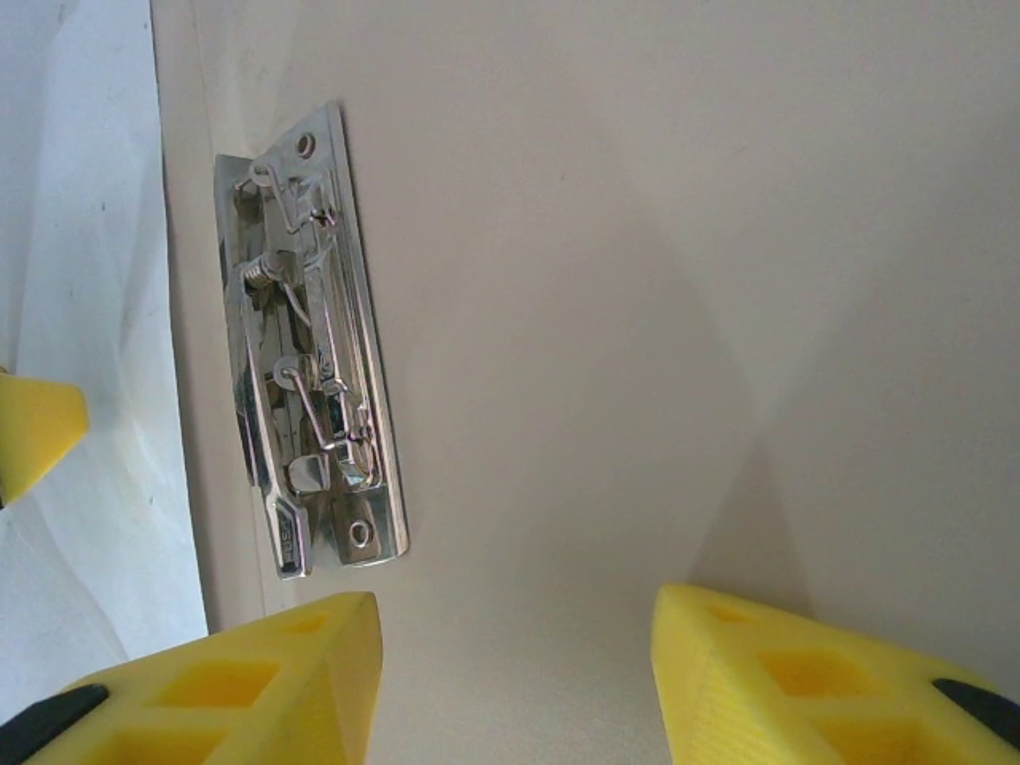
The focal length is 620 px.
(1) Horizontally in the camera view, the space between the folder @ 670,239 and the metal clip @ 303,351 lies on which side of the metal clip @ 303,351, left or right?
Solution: Right.
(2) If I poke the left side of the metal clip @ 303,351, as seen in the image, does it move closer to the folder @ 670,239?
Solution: Yes.
